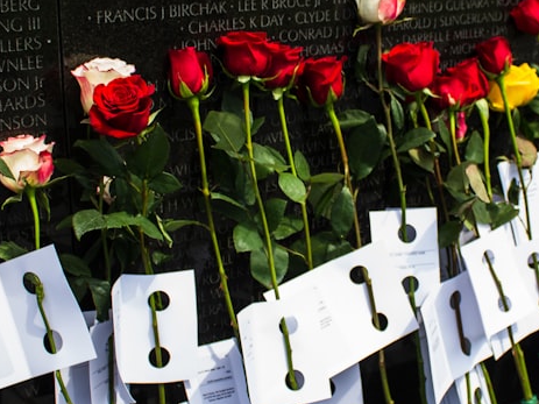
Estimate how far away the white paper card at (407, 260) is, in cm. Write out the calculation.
Endpoints: (416, 208), (416, 307)
True size ≈ 25.7 cm
Size in pixels = 307 - 208 = 99 px
Focal length ≈ 1070 px
Depth = focal length × true size / size in pixels = 1070 × 25.7 / 99 = 277.8 cm
